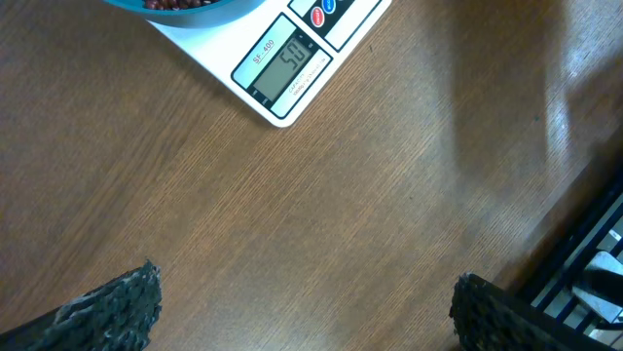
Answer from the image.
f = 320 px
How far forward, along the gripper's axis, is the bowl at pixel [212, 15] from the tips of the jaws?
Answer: Close to 0.151 meters.
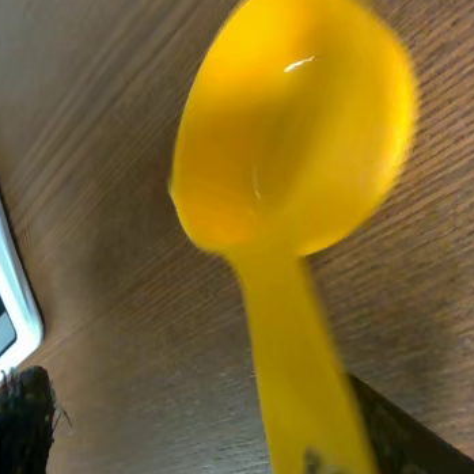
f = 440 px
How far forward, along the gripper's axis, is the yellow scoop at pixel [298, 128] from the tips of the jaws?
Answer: Close to 0.054 meters.
